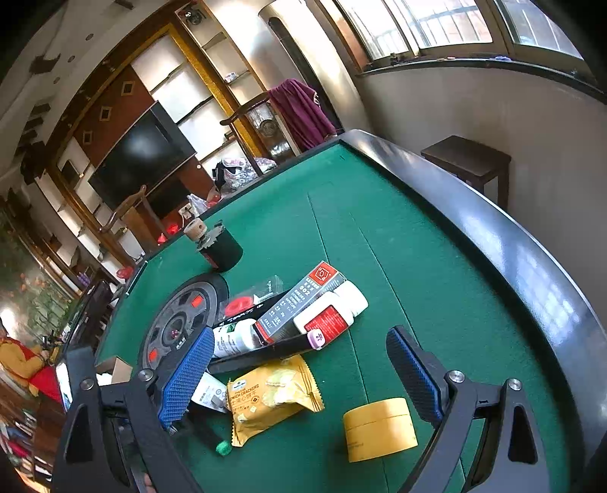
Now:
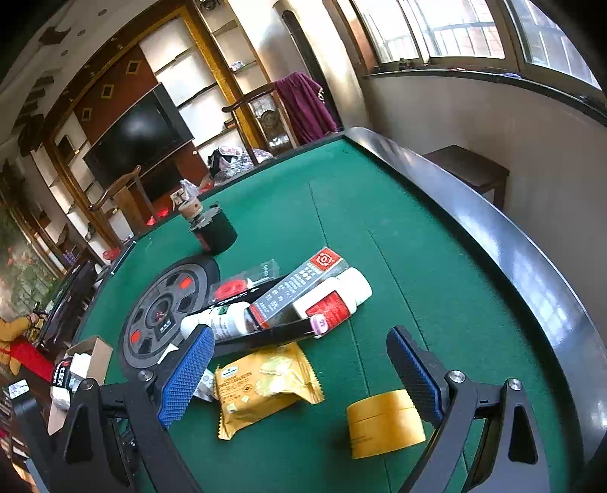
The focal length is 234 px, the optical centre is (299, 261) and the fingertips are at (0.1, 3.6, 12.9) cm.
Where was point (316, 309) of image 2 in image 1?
[314, 324]
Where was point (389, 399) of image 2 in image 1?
[380, 408]
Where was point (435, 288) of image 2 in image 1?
[432, 295]
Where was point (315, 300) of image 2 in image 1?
[313, 315]
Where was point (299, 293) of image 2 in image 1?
[299, 308]
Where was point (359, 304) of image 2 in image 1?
[356, 315]
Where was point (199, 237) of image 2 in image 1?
[206, 256]
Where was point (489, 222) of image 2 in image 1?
[487, 221]
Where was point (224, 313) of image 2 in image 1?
[232, 331]
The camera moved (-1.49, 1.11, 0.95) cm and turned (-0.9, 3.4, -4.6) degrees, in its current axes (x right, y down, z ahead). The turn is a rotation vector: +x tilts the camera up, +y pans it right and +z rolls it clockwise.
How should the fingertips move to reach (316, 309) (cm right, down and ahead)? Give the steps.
In image 1: (314, 324)
Lens distortion: small
With the camera's turn undone = (314, 324) rotated by (0.9, -3.4, 4.6) degrees = (295, 320)
Parallax in x = 295 - 316 = -21 px
Pixels from centre = 295 - 299 = -4 px
Depth = (focal length * move right - pixels from centre * move ahead) / parallax = (234 * (-1.49) - (-4) * 0.95) / (-21) = (-348.66 - (-3.8)) / (-21) = -344.86 / (-21) = 16.4 cm
Right of the camera = (x - centre x) * depth / focal length = (316 - 299) * 16.4 / 234 = 1.2 cm
Down from the camera = (y - centre y) * depth / focal length = (309 - 261) * 16.4 / 234 = 3.4 cm
From the fingertips = (right, down, depth) - fingertips = (1.2, 3.4, 16.4) - (0.1, 3.6, 12.9) = (1.1, -0.2, 3.5) cm
Would closing now pinch that exact spot? no
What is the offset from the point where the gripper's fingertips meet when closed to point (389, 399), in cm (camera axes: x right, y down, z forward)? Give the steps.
In image 1: (380, 408)
Lens distortion: too large to triangulate
Estimated depth: about 10.0 cm
Right of the camera: about 4.7 cm
Down from the camera: about 7.2 cm
From the fingertips = (right, down, depth) - fingertips = (4.7, 7.2, 10.0) - (0.1, 3.6, 12.9) = (4.6, 3.6, -2.9) cm
Would closing now pinch that exact spot? no
